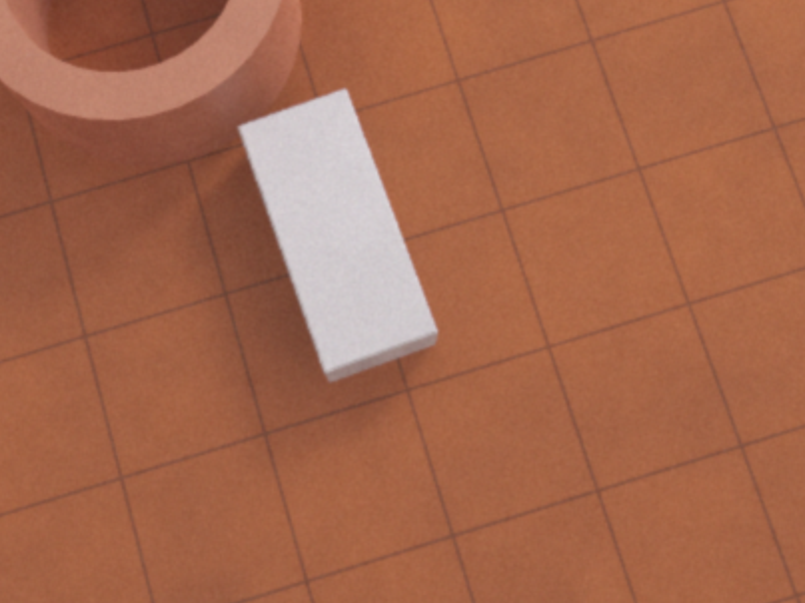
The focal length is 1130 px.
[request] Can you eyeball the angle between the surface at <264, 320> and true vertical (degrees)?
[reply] ~90 deg
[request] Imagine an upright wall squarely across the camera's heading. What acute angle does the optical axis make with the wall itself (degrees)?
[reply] ~10 deg
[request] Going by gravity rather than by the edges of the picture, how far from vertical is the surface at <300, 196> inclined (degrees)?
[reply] ~90 deg
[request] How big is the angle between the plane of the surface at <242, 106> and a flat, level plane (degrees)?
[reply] ~90 deg
